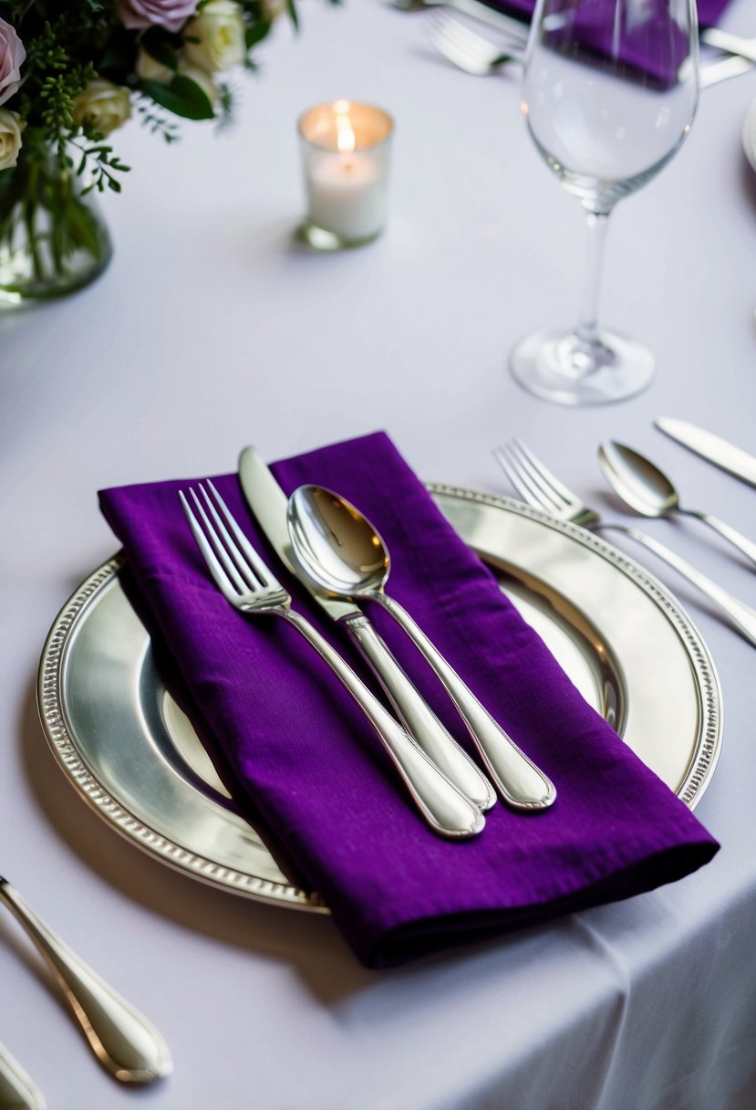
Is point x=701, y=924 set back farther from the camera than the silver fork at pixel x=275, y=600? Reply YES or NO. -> NO.
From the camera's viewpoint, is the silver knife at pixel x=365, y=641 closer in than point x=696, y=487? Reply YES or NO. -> YES.
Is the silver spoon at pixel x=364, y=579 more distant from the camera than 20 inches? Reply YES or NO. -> YES.
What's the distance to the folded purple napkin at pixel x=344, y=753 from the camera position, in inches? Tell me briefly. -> 28.8 inches, roughly.
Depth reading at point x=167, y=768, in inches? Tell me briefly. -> About 28.7 inches.
